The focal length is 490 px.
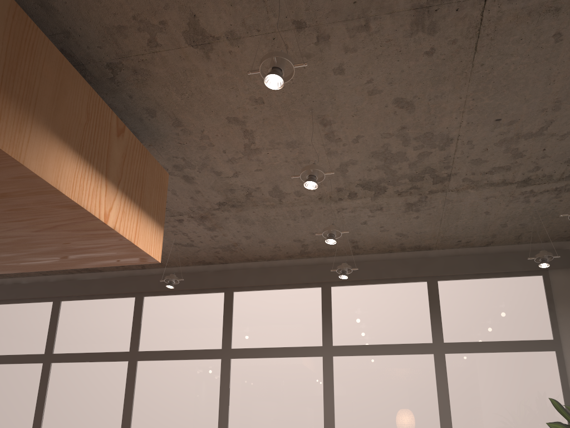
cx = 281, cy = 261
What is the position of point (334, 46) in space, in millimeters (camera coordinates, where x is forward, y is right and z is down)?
(2275, 248, -996)

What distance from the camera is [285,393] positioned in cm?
467

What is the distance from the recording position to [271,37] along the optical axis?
2224mm

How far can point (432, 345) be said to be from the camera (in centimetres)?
450

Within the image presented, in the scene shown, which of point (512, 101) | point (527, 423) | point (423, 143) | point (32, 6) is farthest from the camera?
point (527, 423)

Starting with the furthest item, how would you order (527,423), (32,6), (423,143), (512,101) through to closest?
(527,423), (423,143), (512,101), (32,6)

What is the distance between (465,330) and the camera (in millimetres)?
4491

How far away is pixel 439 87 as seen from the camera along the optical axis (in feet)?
8.32

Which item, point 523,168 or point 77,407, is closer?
point 523,168

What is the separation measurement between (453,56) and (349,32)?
53 centimetres

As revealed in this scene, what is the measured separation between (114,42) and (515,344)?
3933 millimetres

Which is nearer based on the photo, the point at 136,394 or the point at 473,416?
the point at 473,416

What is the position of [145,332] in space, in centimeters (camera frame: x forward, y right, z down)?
(519, -144, 75)

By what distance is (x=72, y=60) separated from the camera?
2.37 metres

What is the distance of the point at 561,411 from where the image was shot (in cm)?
374

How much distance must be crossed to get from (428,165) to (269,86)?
5.80ft

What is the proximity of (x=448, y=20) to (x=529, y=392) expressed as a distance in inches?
131

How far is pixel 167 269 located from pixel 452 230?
9.75 feet

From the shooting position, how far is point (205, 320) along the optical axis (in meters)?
5.09

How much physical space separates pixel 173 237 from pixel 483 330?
2.96 m

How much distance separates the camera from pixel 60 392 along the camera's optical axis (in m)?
5.19

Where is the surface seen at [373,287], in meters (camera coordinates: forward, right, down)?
(4.81, 0.90, 0.25)

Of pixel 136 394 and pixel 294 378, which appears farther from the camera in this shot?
pixel 136 394
